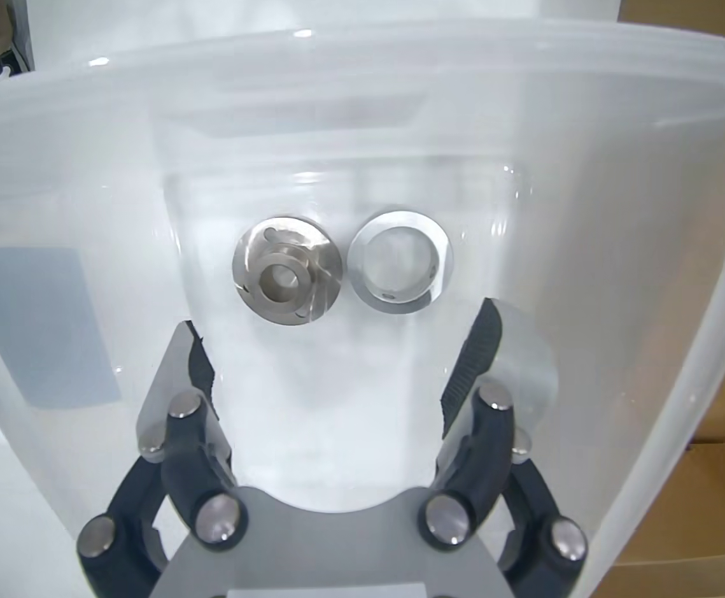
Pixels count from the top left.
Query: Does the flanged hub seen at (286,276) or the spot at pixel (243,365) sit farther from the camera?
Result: The spot at pixel (243,365).
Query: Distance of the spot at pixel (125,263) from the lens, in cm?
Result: 15.6 centimeters.
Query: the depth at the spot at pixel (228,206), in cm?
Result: 14.6 centimeters.
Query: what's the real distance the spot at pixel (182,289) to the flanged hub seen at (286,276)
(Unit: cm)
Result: 6.1 centimeters.
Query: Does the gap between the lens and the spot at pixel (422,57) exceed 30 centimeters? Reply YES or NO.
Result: NO.
